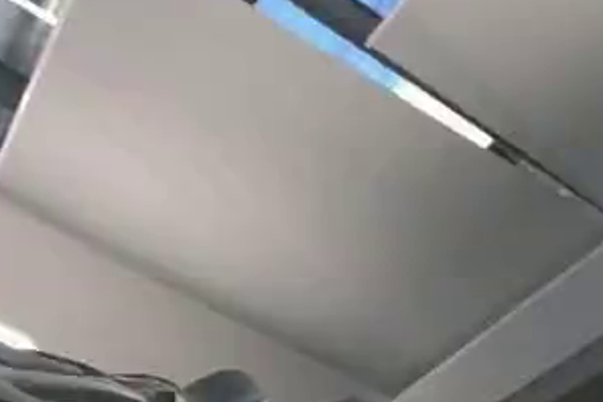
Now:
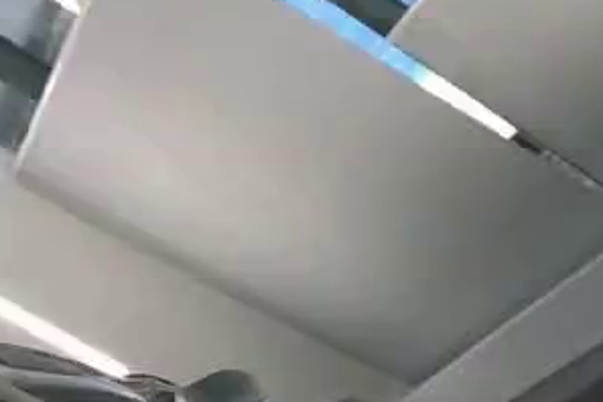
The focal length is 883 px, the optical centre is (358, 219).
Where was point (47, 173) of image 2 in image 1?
[23, 183]
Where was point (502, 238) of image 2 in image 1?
[479, 246]
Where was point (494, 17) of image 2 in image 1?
[470, 27]
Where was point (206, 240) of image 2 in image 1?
[184, 250]
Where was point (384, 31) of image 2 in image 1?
[360, 41]
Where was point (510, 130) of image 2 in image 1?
[487, 140]
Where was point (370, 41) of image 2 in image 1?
[347, 52]
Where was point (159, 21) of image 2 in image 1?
[136, 31]
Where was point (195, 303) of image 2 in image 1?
[174, 313]
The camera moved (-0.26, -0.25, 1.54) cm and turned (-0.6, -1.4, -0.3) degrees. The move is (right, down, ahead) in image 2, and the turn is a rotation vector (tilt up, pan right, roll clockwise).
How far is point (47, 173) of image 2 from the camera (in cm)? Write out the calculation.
Match in image 1: (23, 183)
Lens distortion: small
With the camera's turn undone = (23, 183) rotated by (0.6, 1.4, 0.3) degrees = (48, 172)
Parallax in x = 48 − 47 = 1 px, too small to triangulate
Depth ≈ 391.7 cm
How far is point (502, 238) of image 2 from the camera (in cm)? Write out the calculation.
Match in image 1: (479, 246)
Lens distortion: small
With the camera's turn undone = (479, 246) rotated by (0.6, 1.4, 0.3) degrees = (501, 238)
Parallax in x = 501 − 502 = -1 px, too small to triangulate
Depth ≈ 372.7 cm
